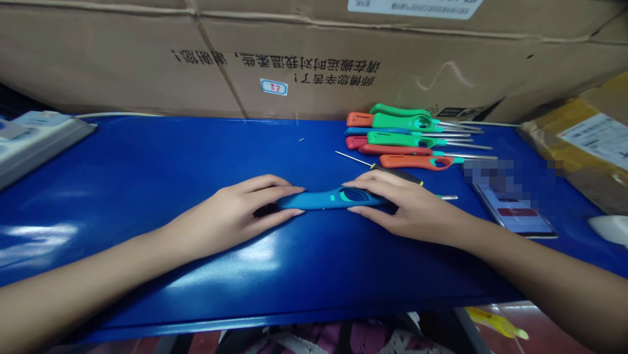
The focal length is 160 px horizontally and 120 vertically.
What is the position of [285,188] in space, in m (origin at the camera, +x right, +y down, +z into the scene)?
(-0.040, 0.018, 0.190)

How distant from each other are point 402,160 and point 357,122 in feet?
0.418

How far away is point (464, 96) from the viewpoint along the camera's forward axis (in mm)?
302

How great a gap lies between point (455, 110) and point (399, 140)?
191mm

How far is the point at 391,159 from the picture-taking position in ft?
0.873

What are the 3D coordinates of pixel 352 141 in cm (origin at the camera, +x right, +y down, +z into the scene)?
(6.2, -8.5, 28.9)

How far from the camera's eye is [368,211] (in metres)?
0.202

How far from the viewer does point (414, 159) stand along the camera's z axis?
0.898 feet

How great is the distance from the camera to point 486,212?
245 mm

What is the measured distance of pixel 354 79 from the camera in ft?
0.840

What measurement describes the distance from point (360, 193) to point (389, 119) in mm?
198

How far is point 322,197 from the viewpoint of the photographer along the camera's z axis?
21.3 centimetres

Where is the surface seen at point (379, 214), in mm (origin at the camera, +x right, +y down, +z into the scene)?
(74, 61, 194)

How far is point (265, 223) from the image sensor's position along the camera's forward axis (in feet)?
0.578

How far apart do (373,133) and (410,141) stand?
2.85 inches

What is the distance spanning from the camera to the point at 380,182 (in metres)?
0.196
